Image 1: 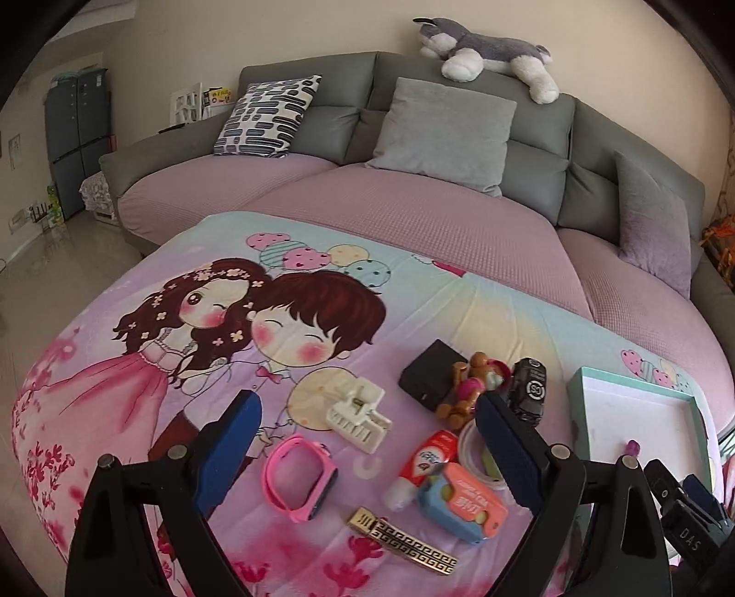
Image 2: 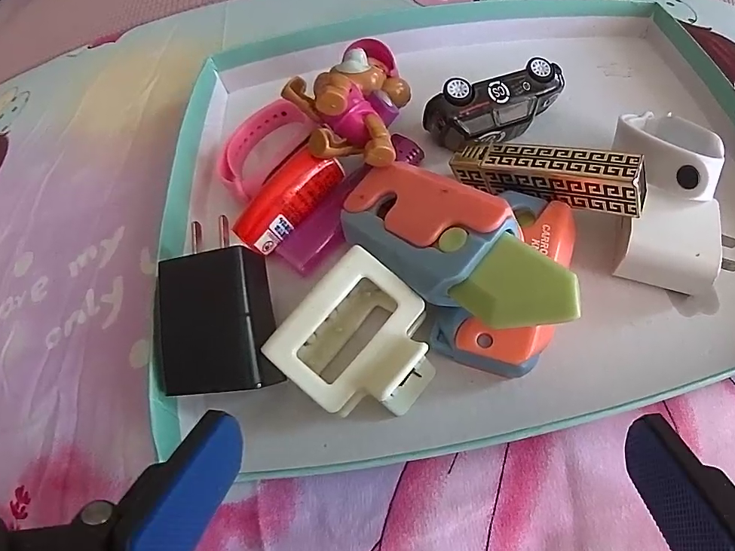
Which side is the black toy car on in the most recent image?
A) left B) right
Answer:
B)
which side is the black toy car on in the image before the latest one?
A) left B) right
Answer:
B)
